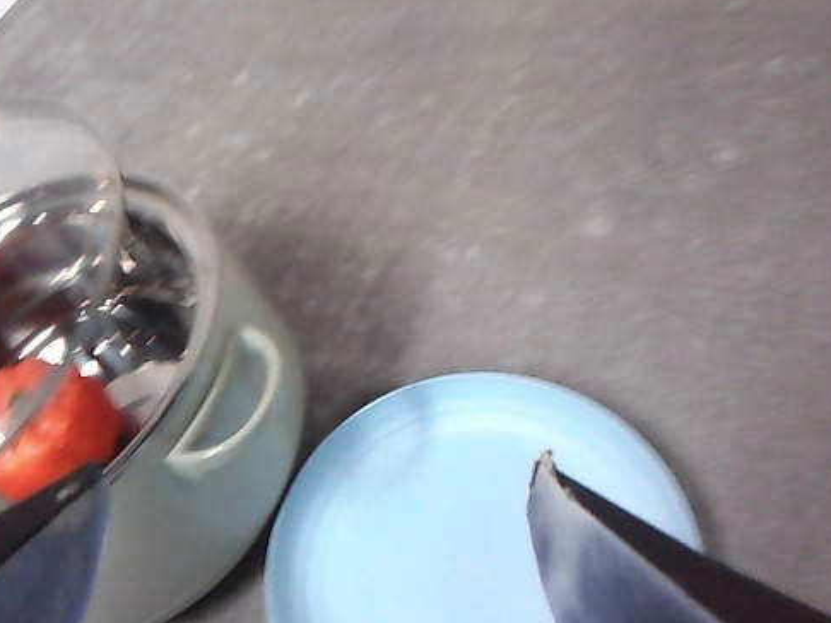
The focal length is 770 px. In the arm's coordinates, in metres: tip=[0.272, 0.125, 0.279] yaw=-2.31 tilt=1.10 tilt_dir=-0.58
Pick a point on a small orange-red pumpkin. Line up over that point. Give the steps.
Small orange-red pumpkin: pixel (47, 425)
Where the gripper would land: below the picture
Offset right in the picture ≈ -0.191 m
Offset up in the picture ≈ 0.148 m
Picture right, in the arm's axes = (cos(yaw), sin(yaw)) = (cos(-2.31), sin(-2.31)) = (-0.674, -0.739)
Picture up, in the arm's axes = (-sin(yaw), cos(yaw)) = (0.739, -0.674)
Move = offset right * picture right + offset up * picture up = -0.191 * (-0.674, -0.739) + 0.148 * (0.739, -0.674) = (0.238, 0.041) m
Target = tip + move = (0.272, 0.125) + (0.238, 0.041) = (0.510, 0.166) m
Distance to move = sqrt(0.238^2 + 0.041^2) = 0.242 m
Lined up to begin with (within 0.02 m)? 0.242 >= 0.02, so no
